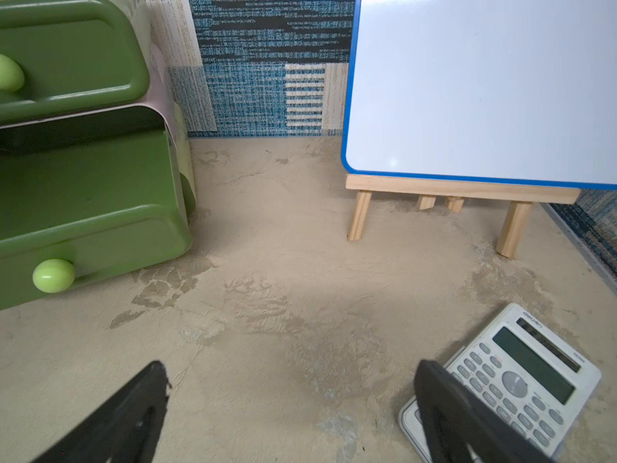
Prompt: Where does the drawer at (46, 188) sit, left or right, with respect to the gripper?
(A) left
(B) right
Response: (A)

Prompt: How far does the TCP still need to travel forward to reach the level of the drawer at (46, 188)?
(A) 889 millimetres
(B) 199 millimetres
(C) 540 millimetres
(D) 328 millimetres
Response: (B)

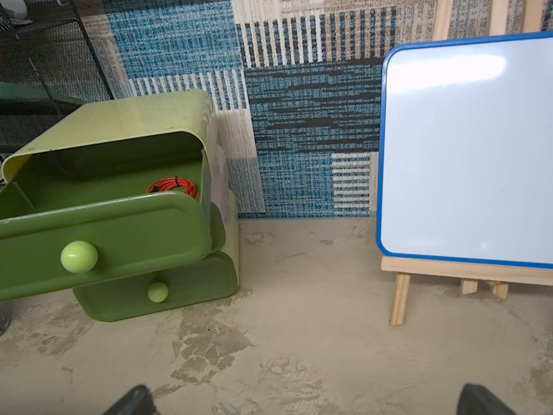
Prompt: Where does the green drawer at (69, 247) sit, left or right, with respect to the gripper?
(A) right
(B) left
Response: (B)

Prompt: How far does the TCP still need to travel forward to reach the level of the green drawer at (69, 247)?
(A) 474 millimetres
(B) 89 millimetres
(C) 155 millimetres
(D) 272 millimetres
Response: (C)

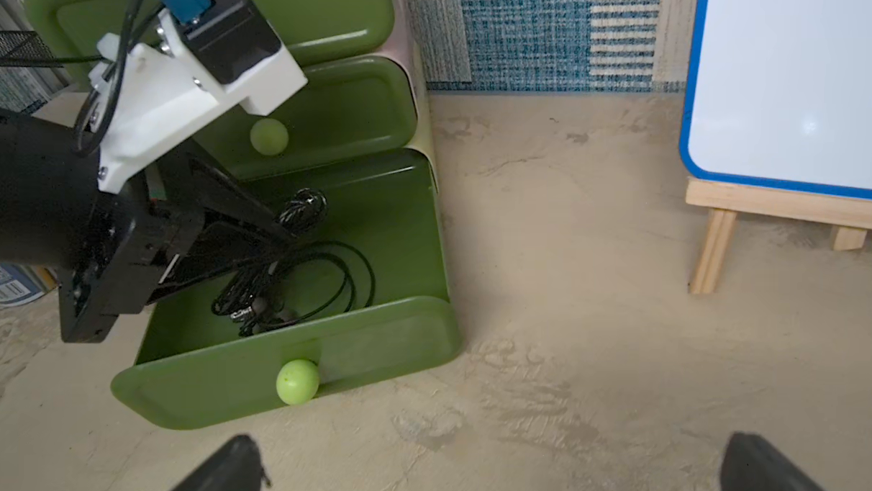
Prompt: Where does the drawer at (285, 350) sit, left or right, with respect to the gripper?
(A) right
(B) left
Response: (B)

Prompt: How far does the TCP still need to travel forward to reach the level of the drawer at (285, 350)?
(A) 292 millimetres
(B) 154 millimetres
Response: (B)

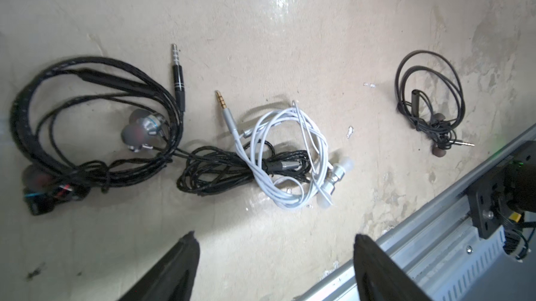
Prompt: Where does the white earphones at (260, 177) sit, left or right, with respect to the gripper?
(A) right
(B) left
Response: (B)

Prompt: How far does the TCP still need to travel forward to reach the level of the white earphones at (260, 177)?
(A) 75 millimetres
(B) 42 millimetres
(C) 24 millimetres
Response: (B)

